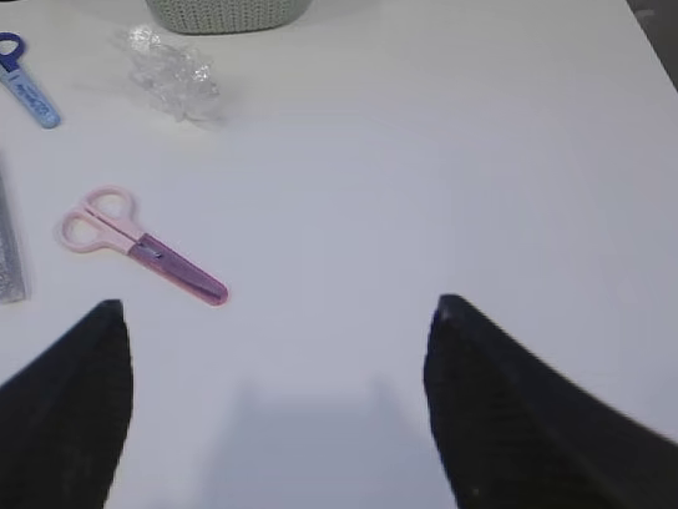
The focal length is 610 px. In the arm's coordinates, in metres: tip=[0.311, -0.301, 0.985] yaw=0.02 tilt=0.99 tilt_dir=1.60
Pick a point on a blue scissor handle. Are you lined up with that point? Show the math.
Blue scissor handle: pixel (9, 59)
Going straight down, the gripper lands at: (278, 475)
Offset right in the image ≈ -0.210 m
Offset up in the image ≈ 0.313 m
Image right, in the arm's axes = (cos(yaw), sin(yaw)) = (cos(0.02), sin(0.02)) = (1.000, 0.020)
Image up, in the arm's axes = (-sin(yaw), cos(yaw)) = (-0.020, 1.000)
Move = offset right · image right + offset up · image up = -0.210 · (1.000, 0.020) + 0.313 · (-0.020, 1.000) = (-0.216, 0.309) m
Target = tip + move = (0.311, -0.301) + (-0.216, 0.309) = (0.095, 0.008) m
Distance to move = √((-0.216)² + 0.309²) = 0.377 m
Lined up (within 0.02 m)? 0.377 ≥ 0.02, so no
